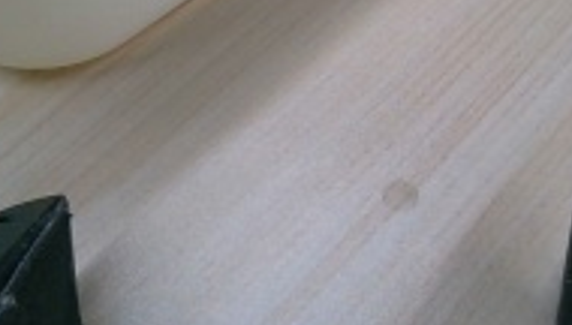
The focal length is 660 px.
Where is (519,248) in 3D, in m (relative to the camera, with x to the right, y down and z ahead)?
(0.039, 0.015, 0.112)

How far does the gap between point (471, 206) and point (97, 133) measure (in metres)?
0.07

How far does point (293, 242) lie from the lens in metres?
0.11

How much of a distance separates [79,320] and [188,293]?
0.057ft

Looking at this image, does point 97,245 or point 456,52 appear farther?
point 456,52

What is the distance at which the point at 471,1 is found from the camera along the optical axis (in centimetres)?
14.2

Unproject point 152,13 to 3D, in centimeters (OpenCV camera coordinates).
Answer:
(-2.6, -2.9, 12.7)

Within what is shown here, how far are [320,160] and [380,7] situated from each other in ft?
0.13

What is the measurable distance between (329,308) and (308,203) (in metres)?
0.02

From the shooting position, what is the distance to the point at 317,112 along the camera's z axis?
12.5 centimetres

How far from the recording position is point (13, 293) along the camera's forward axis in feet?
0.23

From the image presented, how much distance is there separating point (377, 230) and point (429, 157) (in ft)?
0.06

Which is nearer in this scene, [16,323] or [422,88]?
[16,323]

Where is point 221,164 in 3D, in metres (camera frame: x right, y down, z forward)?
(-0.012, 0.000, 0.118)

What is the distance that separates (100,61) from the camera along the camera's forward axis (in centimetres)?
12.9

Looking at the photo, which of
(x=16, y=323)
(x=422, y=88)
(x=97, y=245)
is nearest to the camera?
(x=16, y=323)

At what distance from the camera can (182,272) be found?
0.11 m

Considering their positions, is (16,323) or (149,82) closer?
(16,323)

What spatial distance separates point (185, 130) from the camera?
4.79 inches

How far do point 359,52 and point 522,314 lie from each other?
59 mm

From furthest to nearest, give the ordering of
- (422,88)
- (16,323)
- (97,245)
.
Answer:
(422,88), (97,245), (16,323)

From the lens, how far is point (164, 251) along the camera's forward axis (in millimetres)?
109

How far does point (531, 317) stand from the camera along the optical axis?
0.347 ft
